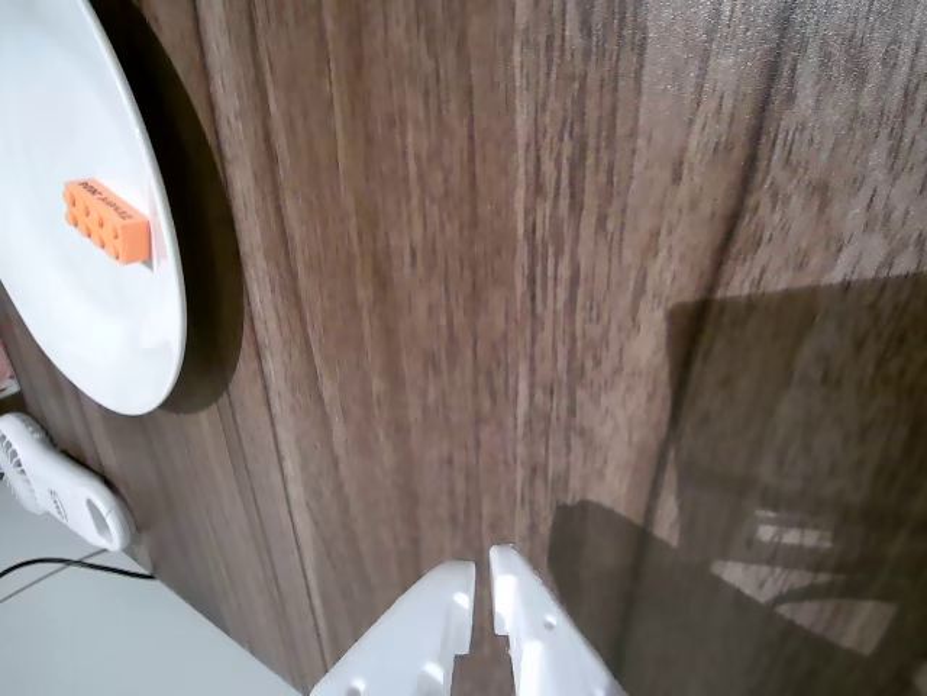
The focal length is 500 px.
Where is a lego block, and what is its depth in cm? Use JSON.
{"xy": [105, 218], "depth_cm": 18.9}
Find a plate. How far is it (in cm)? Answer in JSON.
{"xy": [107, 319], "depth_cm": 25.1}
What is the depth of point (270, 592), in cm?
27.4
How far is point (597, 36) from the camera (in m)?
0.093
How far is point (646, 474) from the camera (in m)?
0.118
